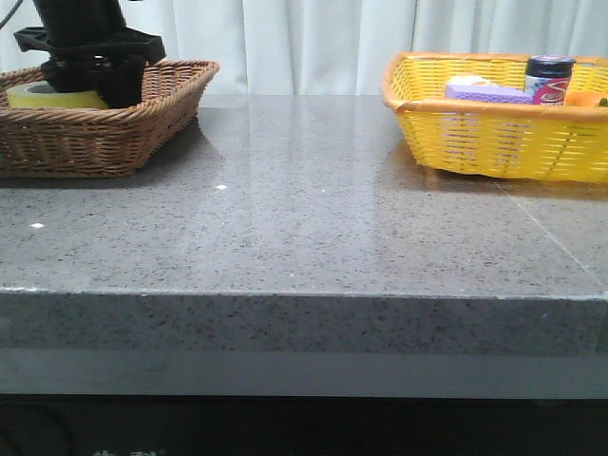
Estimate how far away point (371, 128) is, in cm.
84.8
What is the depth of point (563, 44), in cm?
82.9
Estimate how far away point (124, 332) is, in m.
0.262
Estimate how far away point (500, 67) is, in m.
0.672
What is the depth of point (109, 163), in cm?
40.0
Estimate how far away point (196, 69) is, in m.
0.660
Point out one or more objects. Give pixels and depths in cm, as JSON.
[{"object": "yellow woven basket", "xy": [487, 139], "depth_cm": 35.9}]
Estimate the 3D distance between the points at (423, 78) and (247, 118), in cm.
32.8
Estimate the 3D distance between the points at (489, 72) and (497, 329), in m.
0.530
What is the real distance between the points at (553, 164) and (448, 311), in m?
0.183
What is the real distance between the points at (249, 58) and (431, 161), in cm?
52.9
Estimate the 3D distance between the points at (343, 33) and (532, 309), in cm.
68.3
